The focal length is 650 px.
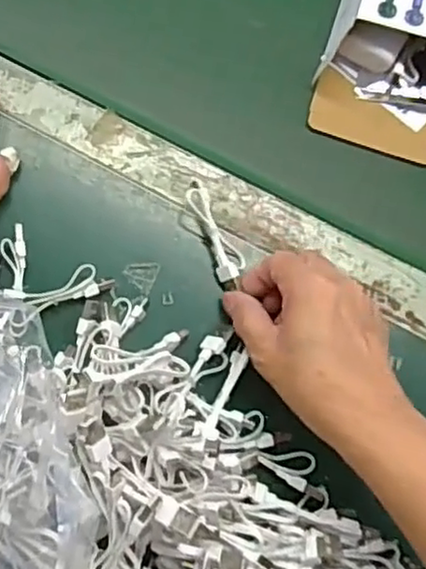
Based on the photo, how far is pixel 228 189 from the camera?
0.463 metres

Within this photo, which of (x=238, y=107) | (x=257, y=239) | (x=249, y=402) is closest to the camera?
(x=249, y=402)

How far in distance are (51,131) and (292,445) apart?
0.869 ft

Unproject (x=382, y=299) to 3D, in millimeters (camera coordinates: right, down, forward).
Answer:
(109, 7, 462)

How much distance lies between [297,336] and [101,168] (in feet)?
0.594

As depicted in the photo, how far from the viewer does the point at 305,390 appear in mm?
359

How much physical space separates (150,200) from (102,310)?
3.50 inches

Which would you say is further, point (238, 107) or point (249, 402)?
point (238, 107)

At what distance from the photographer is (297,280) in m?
0.380

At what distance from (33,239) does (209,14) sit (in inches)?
9.39

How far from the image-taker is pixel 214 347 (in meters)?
0.420

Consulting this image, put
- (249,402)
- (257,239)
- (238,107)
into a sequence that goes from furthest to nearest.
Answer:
(238,107) > (257,239) > (249,402)

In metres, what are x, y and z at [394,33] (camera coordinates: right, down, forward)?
(0.127, -0.181, 0.475)

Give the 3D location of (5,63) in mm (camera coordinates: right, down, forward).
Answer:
(-157, -168, 457)

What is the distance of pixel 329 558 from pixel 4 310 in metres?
0.234

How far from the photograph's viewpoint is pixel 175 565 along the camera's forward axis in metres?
0.386

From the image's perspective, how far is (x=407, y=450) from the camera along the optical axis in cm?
34.1

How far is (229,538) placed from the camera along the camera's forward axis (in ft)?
1.251

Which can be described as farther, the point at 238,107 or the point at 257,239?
the point at 238,107

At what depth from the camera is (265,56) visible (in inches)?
20.34

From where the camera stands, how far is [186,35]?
0.512m

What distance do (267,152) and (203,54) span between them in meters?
0.095
